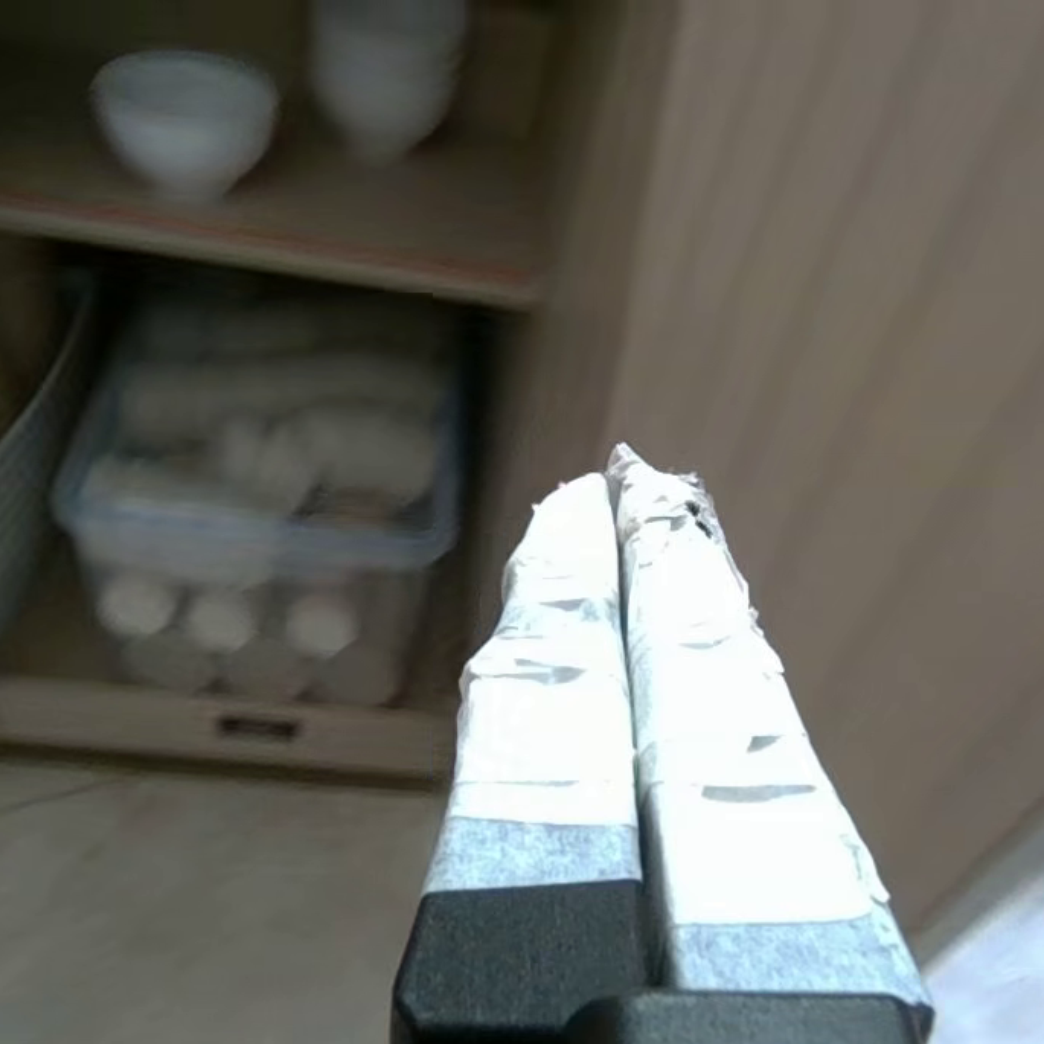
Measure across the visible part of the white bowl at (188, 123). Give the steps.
Physical span ≈ 11.5 cm
Edges: (92, 100), (267, 143)
Apparent span = √((267 − 92)² + (143 − 100)²) = 180 px
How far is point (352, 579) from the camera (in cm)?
81.6
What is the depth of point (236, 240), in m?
0.676
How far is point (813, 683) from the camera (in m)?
0.280
